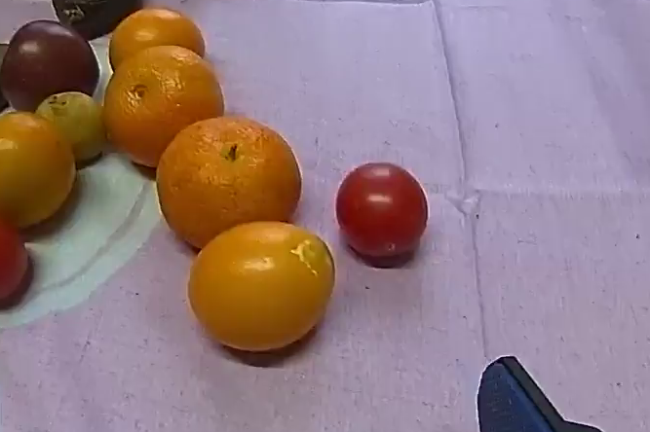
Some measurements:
1. If the camera pans steadily, which direction, right or left, keeps the orange fruit @ (223, 172) in view the longest? Return JSON.
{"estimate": "left"}
2. If the orange fruit @ (223, 172) and the red tomato @ (380, 203) swapped places, which one would move leftward in the picture, the orange fruit @ (223, 172) or the red tomato @ (380, 203)? Return JSON.
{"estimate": "the red tomato"}
